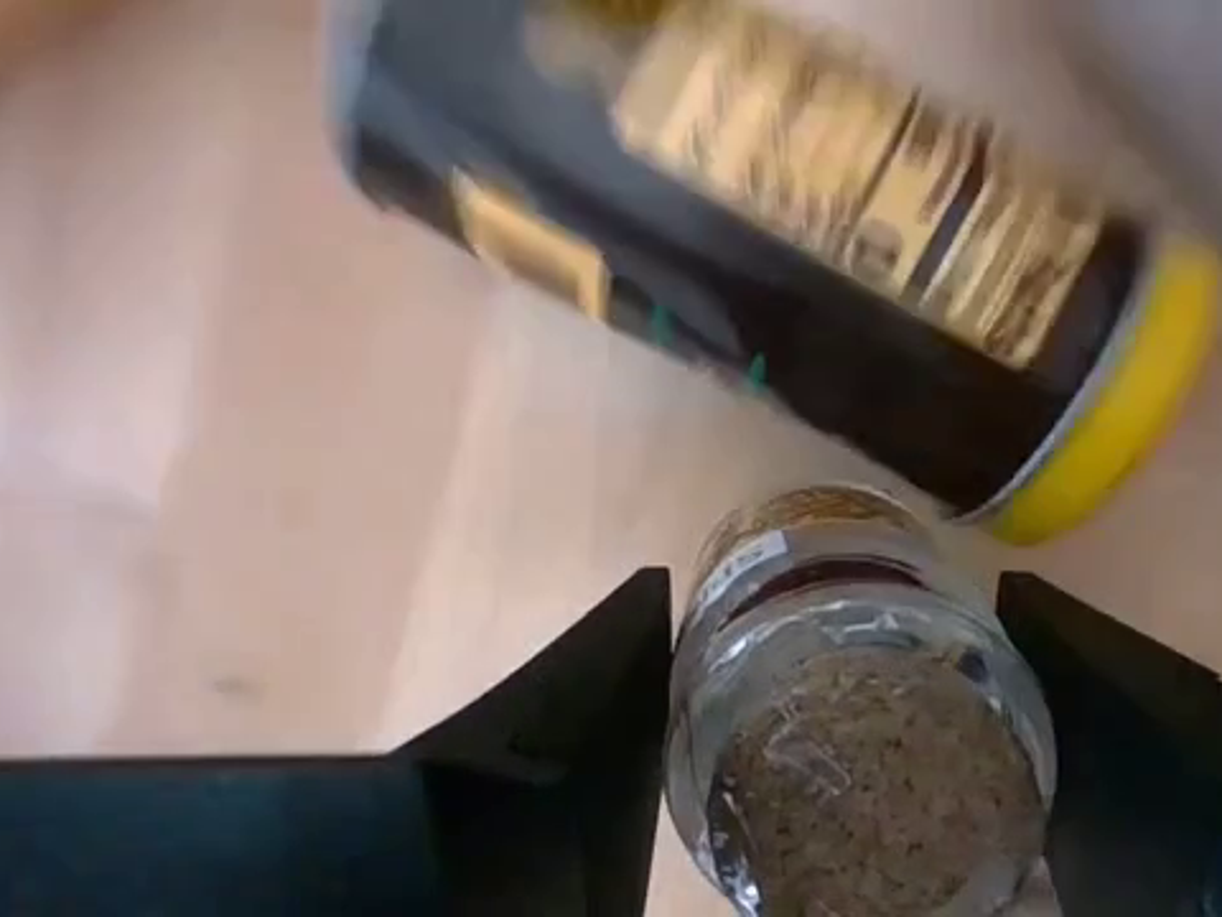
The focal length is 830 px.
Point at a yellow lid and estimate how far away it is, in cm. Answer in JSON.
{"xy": [1162, 355], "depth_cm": 9.7}
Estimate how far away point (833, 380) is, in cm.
10.2
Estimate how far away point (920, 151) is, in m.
0.10
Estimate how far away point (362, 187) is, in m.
0.11
